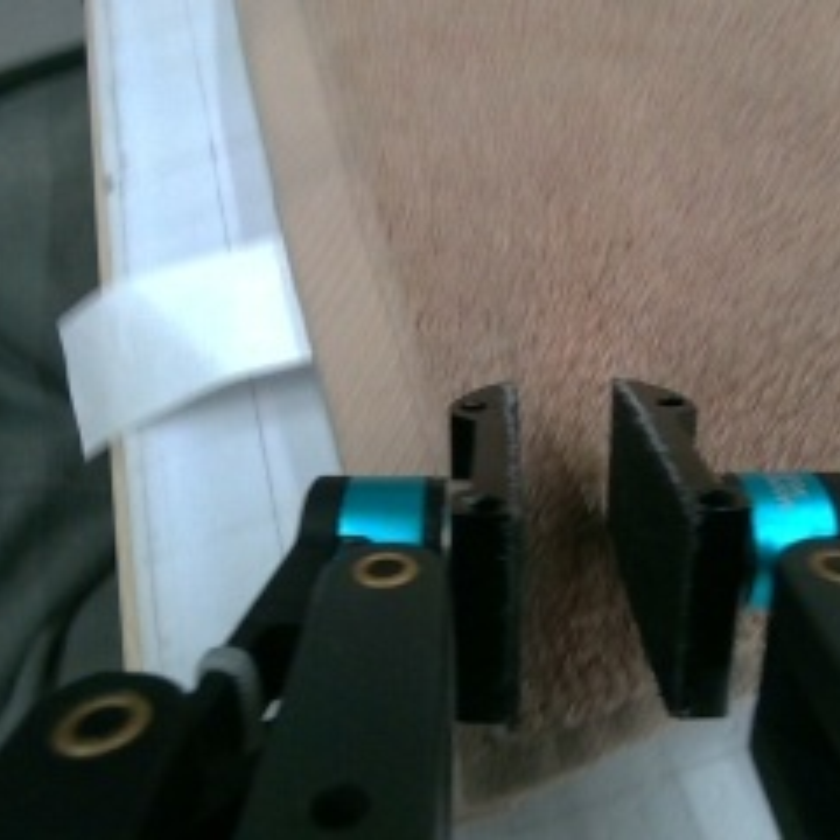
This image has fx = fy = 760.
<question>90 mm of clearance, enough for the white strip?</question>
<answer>Yes</answer>
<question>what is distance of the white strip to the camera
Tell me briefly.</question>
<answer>151 mm, roughly.</answer>
